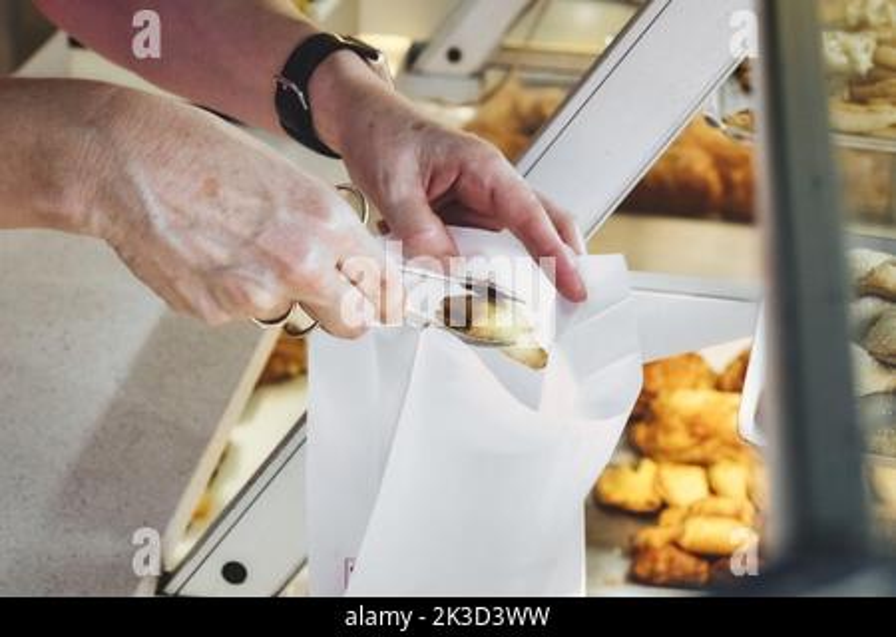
(1) Estimate depth: the glazed pastry at x=691, y=428. Answer in mm. Use a full sentence.
Solution: Looking through the camera, the glazed pastry at x=691, y=428 is about 1386 mm away.
(2) what depth is the metal pastry tongs at x=415, y=313 at
Answer in mm. Use a full sentence.
Solution: From the viewpoint of this photo, the metal pastry tongs at x=415, y=313 is 979 mm away.
(3) Where along the depth axis is point x=172, y=166, counting from the camera? Answer in mm. Use a full sentence.
Solution: In camera coordinates, point x=172, y=166 has a depth of 946 mm.
(4) camera distance: the white paper bag less than the wristwatch?
Solution: Yes
(5) I need to know: is point x=18, y=319 over 3000 mm from the camera?
Solution: No
(6) Which has the lower depth value, point x=164, y=229 or point x=839, y=317? Use a full sentence.
Solution: Point x=164, y=229 and point x=839, y=317 differ in depth, and the closer of them is point x=839, y=317.
